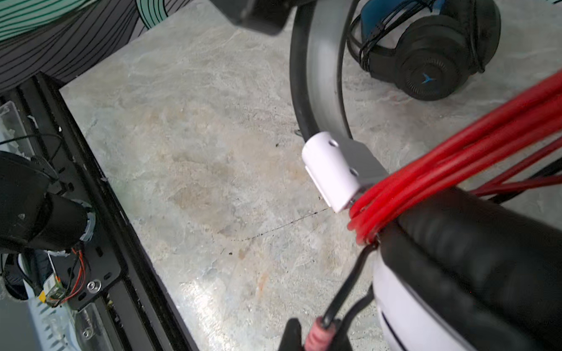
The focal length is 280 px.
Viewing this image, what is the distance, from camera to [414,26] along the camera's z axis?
0.337m

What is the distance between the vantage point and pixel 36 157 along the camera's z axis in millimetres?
480

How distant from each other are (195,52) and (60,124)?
0.245 metres

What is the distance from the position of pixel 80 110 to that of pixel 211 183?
27.9cm

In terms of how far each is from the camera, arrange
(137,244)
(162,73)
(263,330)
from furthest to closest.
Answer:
(162,73), (137,244), (263,330)

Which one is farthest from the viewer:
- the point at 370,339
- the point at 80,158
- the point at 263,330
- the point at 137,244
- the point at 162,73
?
the point at 162,73

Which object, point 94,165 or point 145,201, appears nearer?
point 145,201

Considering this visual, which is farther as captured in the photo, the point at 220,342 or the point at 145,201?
the point at 145,201

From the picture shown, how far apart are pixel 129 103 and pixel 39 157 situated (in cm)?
14.8

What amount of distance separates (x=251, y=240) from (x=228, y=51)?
1.033 feet

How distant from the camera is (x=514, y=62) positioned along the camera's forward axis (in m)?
0.388

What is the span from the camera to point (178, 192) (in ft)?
1.386

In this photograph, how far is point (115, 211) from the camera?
17.33 inches

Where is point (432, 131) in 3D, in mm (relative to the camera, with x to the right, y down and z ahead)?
(214, -58, 376)

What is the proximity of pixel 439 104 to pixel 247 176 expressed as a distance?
11.59 inches

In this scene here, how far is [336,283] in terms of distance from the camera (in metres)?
0.334

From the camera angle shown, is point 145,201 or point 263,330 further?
point 145,201

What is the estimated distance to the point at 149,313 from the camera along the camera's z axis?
37.0 cm

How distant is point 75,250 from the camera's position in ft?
1.321

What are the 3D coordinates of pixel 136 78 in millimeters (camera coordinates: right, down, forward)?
(-246, -158, 520)

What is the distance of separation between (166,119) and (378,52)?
0.339m

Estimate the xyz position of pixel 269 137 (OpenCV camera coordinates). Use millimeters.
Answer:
(-15, -53, 425)

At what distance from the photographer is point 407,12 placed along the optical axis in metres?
0.373
